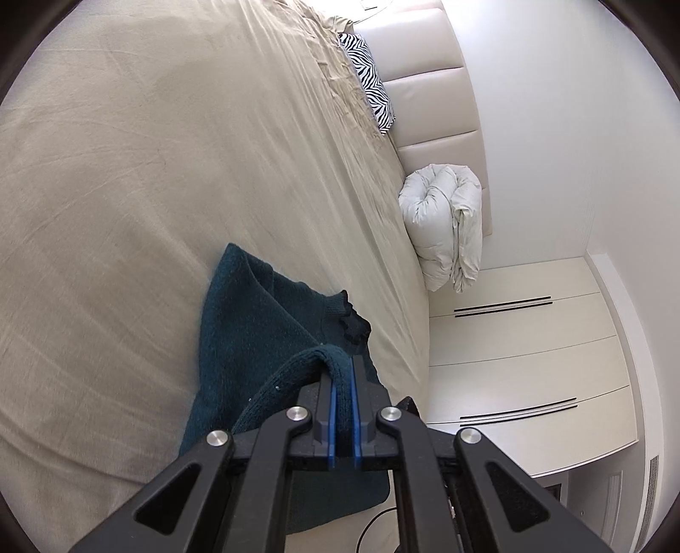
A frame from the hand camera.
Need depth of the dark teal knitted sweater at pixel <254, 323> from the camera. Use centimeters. 19.2 cm
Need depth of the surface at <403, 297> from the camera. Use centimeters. 87.2 cm
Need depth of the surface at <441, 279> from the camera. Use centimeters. 138.9 cm
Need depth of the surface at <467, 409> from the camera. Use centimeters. 161.6 cm
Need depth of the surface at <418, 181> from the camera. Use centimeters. 132.0 cm
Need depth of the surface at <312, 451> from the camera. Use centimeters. 6.4 cm
